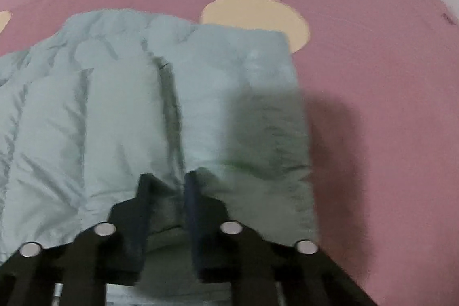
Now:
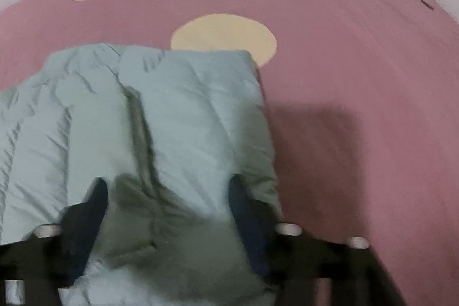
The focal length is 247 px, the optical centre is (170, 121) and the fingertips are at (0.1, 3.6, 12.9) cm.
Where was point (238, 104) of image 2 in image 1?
[274, 87]
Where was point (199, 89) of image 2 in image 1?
[234, 66]
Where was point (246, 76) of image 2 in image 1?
[282, 58]
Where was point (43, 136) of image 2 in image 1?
[58, 104]
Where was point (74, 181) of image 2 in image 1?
[92, 157]
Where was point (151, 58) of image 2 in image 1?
[183, 29]
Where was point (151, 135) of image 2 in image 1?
[180, 111]
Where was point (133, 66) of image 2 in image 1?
[163, 34]
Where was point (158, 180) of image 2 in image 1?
[188, 160]
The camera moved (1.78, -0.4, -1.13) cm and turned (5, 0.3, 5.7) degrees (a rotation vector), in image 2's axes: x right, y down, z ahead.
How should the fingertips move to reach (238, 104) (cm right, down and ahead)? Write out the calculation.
Match in image 1: (274, 87)
Lens distortion: too large to triangulate
Depth by eye ≈ 14.7 cm
Right of the camera ≈ 4.2 cm
Down from the camera ≈ -1.0 cm
Offset = (right, down, depth) - fingertips = (4.2, -1.0, 14.7) - (0.1, 3.6, 12.9) = (4.1, -4.6, 1.8) cm
Between the fingers? no
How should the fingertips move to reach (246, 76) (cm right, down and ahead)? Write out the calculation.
Match in image 1: (282, 58)
Lens distortion: too large to triangulate
Depth by eye ≈ 16.1 cm
Right of the camera ≈ 5.2 cm
Down from the camera ≈ -3.1 cm
Offset = (right, down, depth) - fingertips = (5.2, -3.1, 16.1) - (0.1, 3.6, 12.9) = (5.1, -6.7, 3.2) cm
Between the fingers? no
